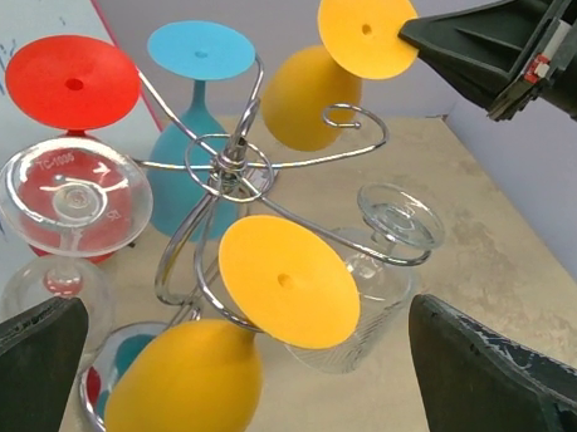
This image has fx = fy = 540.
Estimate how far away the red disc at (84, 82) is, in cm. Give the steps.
Actual size ~ 7.2 cm
Edges: (6, 82), (138, 82)
Size in the image = 138 - 6 = 132 px
Depth = focal length * actual size / size in the image = 540 * 7.2 / 132 = 29.5 cm
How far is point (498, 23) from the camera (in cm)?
36.1
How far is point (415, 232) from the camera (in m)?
0.304
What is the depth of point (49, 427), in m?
0.124
